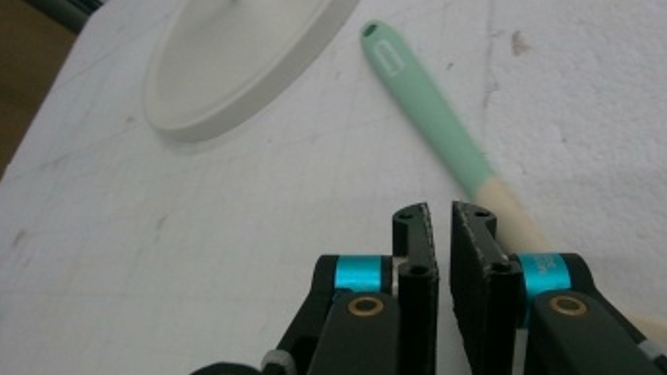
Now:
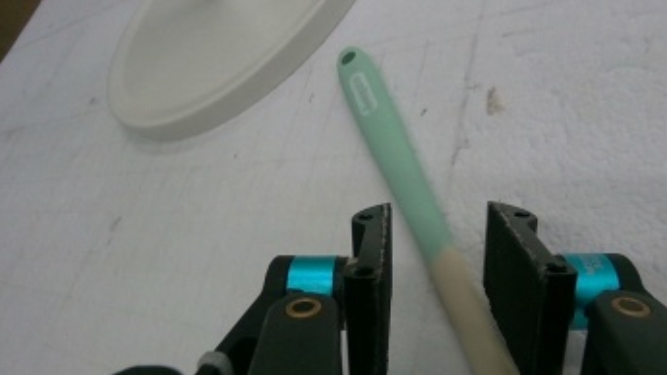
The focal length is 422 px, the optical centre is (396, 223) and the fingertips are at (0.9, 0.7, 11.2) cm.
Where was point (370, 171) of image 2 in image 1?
[404, 128]
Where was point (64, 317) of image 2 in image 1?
[121, 315]
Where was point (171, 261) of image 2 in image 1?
[216, 248]
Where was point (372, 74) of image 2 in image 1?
[395, 40]
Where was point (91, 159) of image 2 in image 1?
[133, 170]
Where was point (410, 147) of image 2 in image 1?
[441, 99]
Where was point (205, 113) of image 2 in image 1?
[237, 105]
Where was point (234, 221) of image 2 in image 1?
[275, 199]
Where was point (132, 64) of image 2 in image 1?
[164, 77]
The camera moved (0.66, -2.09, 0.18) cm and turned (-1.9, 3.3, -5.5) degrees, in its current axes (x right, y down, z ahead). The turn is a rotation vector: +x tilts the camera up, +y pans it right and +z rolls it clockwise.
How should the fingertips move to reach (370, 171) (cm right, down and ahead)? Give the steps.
Match in image 1: (404, 128)
Lens distortion: small
Corrected for the turn = (404, 128) rotated by (1.9, -3.3, 5.5) degrees = (390, 113)
Shift in y = 113 - 171 = -58 px
Pixels from centre = 113 - 223 = -110 px
Depth = (focal length * move down - pixels from centre * move ahead) / shift = (422 * (-2.09) - (-110) * 0.18) / (-58) = (-881.98 - (-19.8)) / (-58) = -862.18 / (-58) = 14.9 cm
Right of the camera = (x - centre x) * depth / focal length = (370 - 396) * 14.9 / 422 = -0.9 cm
Down from the camera = (y - centre y) * depth / focal length = (171 - 223) * 14.9 / 422 = -1.8 cm
Offset = (right, down, depth) - fingertips = (-0.9, -1.8, 14.9) - (0.9, 0.7, 11.2) = (-1.8, -2.5, 3.7) cm
Between the fingers? no
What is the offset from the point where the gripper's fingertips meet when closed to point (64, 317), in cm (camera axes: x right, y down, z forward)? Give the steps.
Match in image 1: (121, 315)
Lens distortion: small
Corrected for the turn = (121, 315) rotated by (1.9, -3.3, 5.5) degrees = (79, 275)
Shift in y = 275 - 317 = -42 px
Pixels from centre = 275 - 223 = 52 px
Depth = (focal length * move down - pixels from centre * move ahead) / shift = (422 * (-2.09) - 52 * 0.18) / (-42) = (-881.98 - 9.36) / (-42) = -891.34 / (-42) = 21.2 cm
Right of the camera: about -16.9 cm
Down from the camera: about 4.8 cm
Offset = (right, down, depth) - fingertips = (-16.9, 4.8, 21.2) - (0.9, 0.7, 11.2) = (-17.8, 4.1, 10.0) cm
Between the fingers? no
